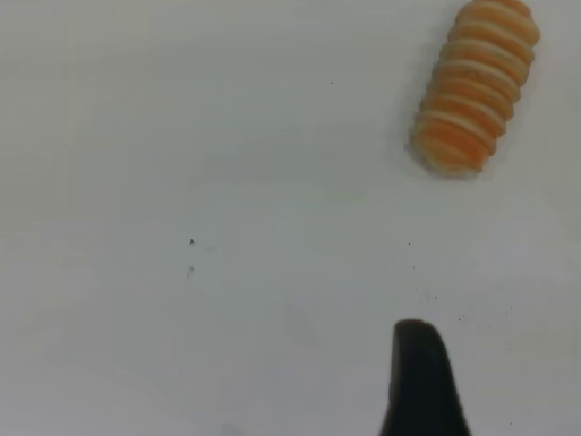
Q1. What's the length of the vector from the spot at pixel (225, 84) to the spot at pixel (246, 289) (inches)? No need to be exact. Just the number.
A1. 7

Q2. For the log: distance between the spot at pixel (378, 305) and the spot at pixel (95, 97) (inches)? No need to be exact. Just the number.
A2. 11

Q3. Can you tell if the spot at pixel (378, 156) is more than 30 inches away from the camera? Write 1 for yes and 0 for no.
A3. 0

